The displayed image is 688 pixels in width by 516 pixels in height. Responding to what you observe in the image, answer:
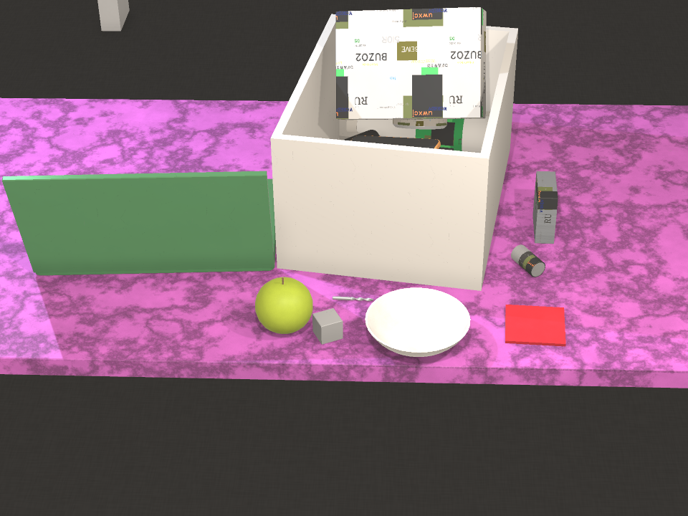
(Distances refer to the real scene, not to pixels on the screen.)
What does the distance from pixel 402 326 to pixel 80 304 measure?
45.7 cm

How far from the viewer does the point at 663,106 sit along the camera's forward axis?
2349 millimetres

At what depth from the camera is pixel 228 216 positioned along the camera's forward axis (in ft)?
6.081

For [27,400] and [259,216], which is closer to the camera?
[259,216]

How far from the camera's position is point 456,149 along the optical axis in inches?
85.10

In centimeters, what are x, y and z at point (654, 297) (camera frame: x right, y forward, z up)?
(43.9, 190.2, -5.5)

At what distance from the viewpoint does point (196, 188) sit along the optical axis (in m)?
1.801

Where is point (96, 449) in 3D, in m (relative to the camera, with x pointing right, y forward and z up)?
(-0.520, 2.825, -0.403)

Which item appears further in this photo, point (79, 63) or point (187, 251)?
point (79, 63)

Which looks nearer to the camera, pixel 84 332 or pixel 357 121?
pixel 84 332

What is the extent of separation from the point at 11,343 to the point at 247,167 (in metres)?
0.541

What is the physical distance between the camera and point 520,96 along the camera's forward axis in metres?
4.053

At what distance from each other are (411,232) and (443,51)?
29.5cm

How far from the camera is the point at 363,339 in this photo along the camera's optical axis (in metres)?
1.833

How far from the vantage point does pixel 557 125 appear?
7.543ft

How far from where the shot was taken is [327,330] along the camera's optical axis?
181.4 centimetres

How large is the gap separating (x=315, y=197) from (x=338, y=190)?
3.7 cm
